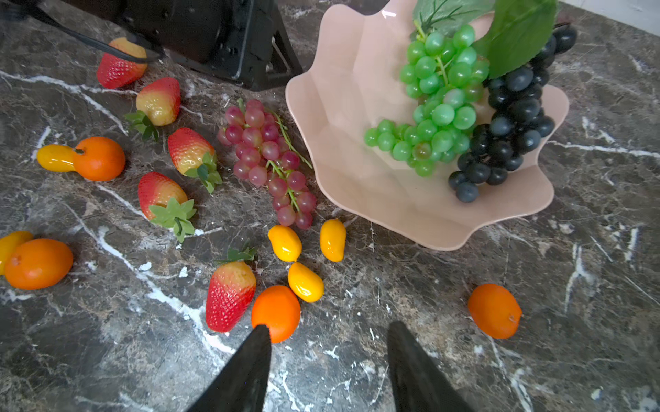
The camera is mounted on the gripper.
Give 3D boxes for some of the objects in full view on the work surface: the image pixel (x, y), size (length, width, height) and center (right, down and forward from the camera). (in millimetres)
- red strawberry: [232, 287], [57, 37, 32], [-88, 78, 215] mm
- orange fruit: [493, 309], [42, 37, 32], [149, 91, 219] mm
- red strawberry: [162, 201], [66, 37, 34], [-159, -1, 231] mm
- red strawberry: [191, 154], [62, 38, 34], [-138, -45, 242] mm
- orange fruit: [97, 158], [41, 33, 34], [-235, -44, 239] mm

